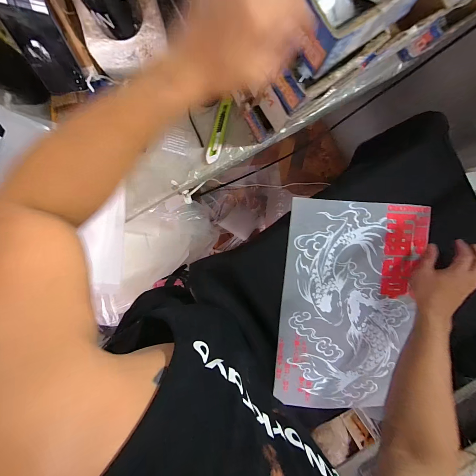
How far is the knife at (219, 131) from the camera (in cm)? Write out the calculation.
Edges: (228, 98), (209, 164)
Real size parallel to the image plane ≈ 15.4 cm
Apparent size = √((228 - 209)² + (164 - 98)²) = 69 px
Focal length ≈ 250 px
Depth = focal length × real size / apparent size = 250 × 15.4 / 69 = 55.8 cm
